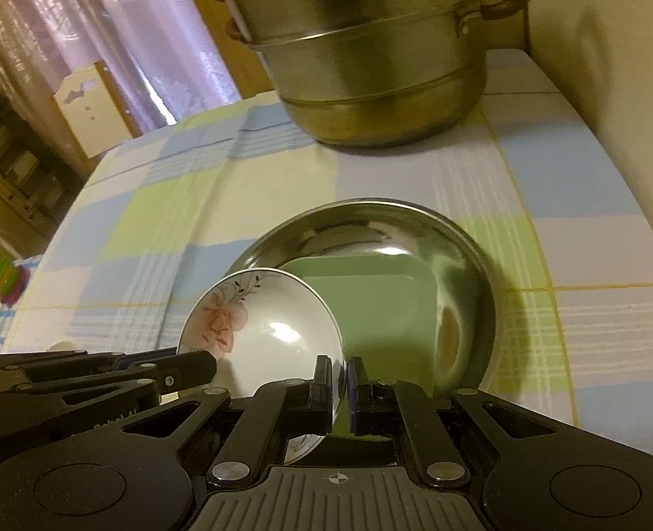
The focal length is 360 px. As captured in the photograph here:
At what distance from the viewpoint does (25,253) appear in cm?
158.2

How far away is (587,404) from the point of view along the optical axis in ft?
0.58

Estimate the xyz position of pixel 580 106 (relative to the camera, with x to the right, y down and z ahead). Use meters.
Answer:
(0.312, -0.201, 0.342)

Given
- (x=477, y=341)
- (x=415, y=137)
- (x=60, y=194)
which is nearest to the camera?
(x=477, y=341)

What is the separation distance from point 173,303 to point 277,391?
0.29 meters

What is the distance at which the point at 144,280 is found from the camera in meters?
0.39

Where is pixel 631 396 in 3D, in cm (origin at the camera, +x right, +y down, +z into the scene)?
(19.8, 8.3, 16.4)

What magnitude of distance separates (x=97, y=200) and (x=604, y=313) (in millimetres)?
733

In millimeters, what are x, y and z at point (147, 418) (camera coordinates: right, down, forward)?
(-43, 36, 74)

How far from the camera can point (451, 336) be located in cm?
21.9

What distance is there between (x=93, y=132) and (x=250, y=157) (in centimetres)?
132.6

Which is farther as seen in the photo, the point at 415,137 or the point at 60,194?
the point at 60,194

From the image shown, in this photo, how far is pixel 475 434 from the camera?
0.07 metres

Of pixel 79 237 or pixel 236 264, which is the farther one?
pixel 79 237

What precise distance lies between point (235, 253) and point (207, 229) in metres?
0.07

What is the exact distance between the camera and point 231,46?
0.53 m

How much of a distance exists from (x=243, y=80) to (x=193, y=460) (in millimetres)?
650

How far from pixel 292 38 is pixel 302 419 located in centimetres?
33.3

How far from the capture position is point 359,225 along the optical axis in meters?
0.29

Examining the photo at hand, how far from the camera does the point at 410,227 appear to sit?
270 mm

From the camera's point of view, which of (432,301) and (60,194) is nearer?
(432,301)

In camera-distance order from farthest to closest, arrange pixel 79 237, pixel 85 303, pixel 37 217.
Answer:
1. pixel 37 217
2. pixel 79 237
3. pixel 85 303

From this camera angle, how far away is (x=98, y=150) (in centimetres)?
137.7
